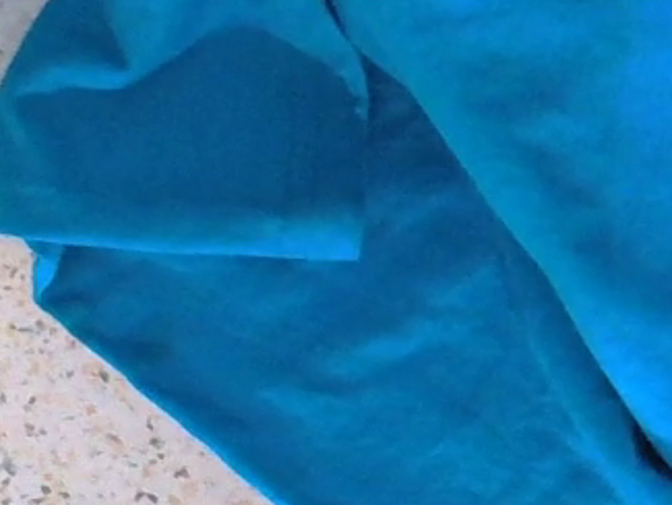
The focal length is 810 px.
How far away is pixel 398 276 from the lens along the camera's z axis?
0.20 metres

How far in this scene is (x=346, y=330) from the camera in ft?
0.64

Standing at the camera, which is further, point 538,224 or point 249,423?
point 249,423

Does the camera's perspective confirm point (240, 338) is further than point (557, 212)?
Yes

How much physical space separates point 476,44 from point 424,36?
0.01 m

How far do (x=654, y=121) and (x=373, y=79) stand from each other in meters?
0.07

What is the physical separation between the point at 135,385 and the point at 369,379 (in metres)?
0.06

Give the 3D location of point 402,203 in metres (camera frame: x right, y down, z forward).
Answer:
(0.016, -0.012, 0.199)

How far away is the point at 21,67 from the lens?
191mm

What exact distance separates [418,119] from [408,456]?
0.268 ft

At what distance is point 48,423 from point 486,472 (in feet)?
0.35

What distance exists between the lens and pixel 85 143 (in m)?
0.19

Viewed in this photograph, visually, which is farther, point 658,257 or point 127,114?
point 127,114

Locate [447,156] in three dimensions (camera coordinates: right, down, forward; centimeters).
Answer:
(2.7, -2.4, 20.0)

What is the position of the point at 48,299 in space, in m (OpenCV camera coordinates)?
(-0.071, 0.011, 0.196)

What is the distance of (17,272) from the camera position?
0.652ft

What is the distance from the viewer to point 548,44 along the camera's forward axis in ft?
0.54

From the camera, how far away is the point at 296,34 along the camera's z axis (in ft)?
0.64

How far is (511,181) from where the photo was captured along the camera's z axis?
17.1 cm

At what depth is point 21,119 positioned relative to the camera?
0.622 feet

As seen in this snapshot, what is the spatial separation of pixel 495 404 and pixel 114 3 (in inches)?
5.21
